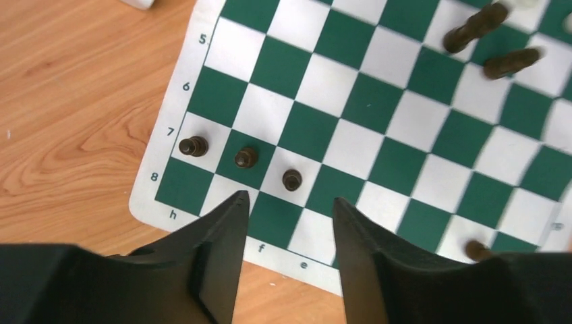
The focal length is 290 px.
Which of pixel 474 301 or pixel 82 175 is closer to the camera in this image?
pixel 474 301

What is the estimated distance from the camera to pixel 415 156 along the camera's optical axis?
224 mm

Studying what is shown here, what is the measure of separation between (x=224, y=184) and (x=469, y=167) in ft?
0.627

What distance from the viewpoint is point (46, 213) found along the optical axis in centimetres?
23.2

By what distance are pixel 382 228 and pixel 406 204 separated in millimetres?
141

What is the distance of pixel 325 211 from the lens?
0.229 metres

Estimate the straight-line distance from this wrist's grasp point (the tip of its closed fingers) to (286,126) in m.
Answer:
0.089

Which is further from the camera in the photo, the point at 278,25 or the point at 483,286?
the point at 278,25

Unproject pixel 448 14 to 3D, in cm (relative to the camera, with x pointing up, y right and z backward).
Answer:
(11.3, 11.8, -21.6)

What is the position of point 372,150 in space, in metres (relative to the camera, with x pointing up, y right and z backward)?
(0.011, 0.062, -0.224)

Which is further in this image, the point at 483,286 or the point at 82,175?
the point at 82,175

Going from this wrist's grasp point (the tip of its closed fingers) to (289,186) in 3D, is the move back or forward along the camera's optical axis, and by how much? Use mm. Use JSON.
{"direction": "forward", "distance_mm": 70}

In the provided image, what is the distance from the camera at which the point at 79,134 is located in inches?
8.92

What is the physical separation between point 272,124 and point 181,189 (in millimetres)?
87

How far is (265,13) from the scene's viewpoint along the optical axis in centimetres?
21.7

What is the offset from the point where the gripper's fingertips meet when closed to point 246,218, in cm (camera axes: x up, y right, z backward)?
(-0.7, -2.1, 0.9)

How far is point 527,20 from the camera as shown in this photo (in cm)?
21.5

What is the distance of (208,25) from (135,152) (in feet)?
0.371

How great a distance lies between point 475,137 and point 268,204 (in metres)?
0.168

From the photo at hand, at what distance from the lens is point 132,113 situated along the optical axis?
22.5 cm

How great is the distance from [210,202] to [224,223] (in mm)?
136

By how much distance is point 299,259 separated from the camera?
232mm

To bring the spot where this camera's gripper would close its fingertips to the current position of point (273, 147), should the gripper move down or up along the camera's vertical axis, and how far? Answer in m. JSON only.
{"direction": "up", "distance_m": 0.032}

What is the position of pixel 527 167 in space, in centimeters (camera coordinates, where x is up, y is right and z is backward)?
(-0.2, 18.4, -22.4)

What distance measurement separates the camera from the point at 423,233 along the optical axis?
22.9 centimetres
